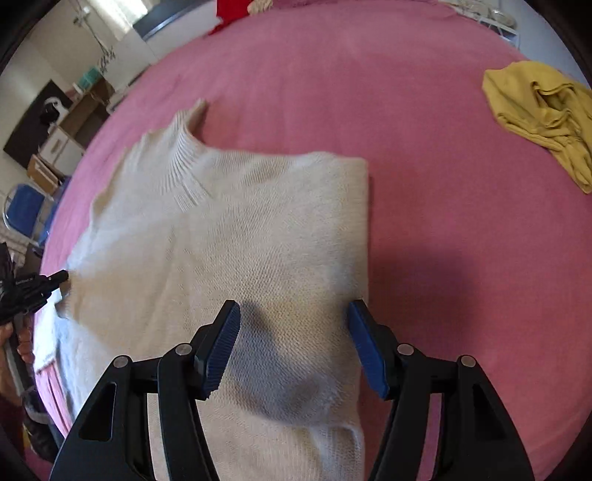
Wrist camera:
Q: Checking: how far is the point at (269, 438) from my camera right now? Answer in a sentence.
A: It's about 10.3 cm away.
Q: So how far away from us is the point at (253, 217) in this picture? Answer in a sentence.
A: The camera is 15.7 cm from the point at (253, 217).
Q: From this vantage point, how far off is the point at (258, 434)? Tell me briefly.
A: Looks like 10.6 cm.
